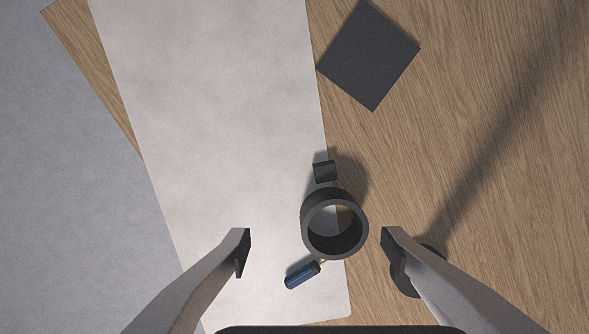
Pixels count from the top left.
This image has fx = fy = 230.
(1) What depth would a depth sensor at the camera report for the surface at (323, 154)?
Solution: 33.2 cm
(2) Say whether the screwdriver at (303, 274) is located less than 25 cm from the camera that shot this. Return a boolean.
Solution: false
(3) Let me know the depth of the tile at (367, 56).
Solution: 29.7 cm
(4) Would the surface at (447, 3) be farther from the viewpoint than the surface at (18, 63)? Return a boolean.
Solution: false
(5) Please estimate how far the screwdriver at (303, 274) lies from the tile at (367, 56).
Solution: 32.9 cm
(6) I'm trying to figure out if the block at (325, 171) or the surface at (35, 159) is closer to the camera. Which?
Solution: the block at (325, 171)
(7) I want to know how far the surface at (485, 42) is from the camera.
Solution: 30.2 cm
